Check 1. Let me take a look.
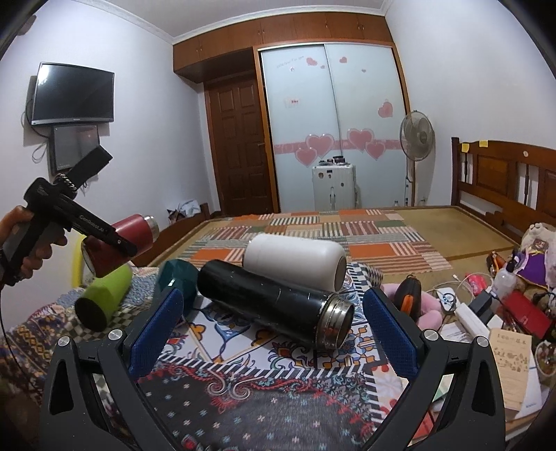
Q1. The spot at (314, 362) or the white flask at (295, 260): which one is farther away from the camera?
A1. white flask at (295, 260)

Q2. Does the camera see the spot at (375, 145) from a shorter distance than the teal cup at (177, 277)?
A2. No.

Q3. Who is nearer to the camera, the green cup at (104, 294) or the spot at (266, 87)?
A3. green cup at (104, 294)

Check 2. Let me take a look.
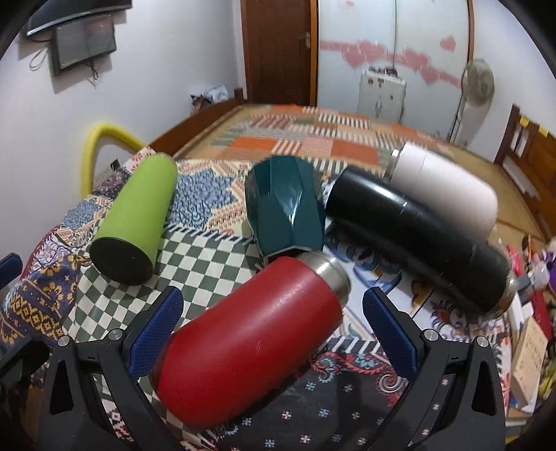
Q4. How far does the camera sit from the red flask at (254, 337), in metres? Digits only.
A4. 0.09

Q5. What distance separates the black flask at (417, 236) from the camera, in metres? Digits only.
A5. 0.14

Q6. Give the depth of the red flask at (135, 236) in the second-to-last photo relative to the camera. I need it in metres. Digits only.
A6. 0.26

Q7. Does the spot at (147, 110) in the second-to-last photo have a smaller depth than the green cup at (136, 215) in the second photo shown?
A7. No.

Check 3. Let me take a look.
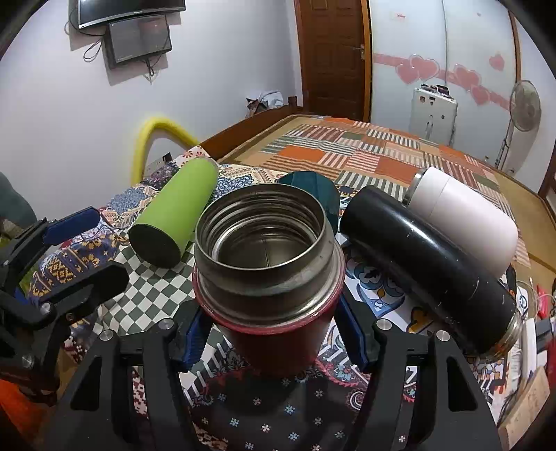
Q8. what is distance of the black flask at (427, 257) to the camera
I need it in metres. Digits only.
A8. 0.13

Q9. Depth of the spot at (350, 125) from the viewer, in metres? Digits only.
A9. 1.05

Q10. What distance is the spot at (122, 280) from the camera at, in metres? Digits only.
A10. 0.09

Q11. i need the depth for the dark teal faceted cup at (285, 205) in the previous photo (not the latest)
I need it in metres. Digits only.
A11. 0.15

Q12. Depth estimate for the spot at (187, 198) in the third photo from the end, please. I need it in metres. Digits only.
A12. 2.35

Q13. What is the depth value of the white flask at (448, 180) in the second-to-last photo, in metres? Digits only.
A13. 0.15

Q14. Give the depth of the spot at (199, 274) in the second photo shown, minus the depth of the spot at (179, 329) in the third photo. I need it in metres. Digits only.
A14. 0.11

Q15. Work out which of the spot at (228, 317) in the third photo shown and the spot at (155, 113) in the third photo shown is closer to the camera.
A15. spot at (228, 317) in the third photo shown

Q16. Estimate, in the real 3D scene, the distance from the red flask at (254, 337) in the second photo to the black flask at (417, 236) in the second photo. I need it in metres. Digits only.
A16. 0.14

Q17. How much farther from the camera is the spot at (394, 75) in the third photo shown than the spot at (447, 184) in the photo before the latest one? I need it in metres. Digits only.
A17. 1.14

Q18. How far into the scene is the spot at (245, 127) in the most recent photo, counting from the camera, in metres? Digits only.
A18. 0.90

